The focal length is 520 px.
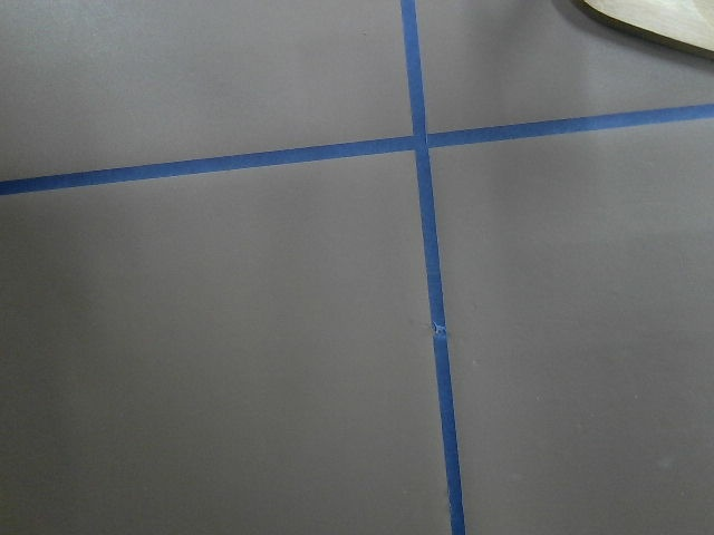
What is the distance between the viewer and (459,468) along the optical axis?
14.62 inches

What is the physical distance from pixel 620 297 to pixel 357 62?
246mm

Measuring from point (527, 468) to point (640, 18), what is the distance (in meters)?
0.319

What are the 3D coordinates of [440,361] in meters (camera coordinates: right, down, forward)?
(0.059, 0.065, 0.369)

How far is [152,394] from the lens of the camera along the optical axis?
37.6 cm

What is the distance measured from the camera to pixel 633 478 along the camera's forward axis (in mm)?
368

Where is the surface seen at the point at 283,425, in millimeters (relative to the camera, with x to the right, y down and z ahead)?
(-53, 112, 374)

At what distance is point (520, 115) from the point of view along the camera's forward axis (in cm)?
35.9

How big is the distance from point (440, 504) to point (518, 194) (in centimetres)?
22.8

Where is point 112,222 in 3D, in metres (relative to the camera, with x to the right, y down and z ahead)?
(-0.176, -0.035, 0.371)

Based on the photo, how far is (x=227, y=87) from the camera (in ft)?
1.197

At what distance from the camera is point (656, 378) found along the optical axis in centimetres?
36.4

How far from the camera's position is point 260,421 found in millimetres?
374

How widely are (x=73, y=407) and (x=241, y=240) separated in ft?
0.573

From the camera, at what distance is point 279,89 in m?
0.364

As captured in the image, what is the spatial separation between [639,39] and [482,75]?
11.0cm

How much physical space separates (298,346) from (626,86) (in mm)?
291

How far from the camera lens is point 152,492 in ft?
1.243
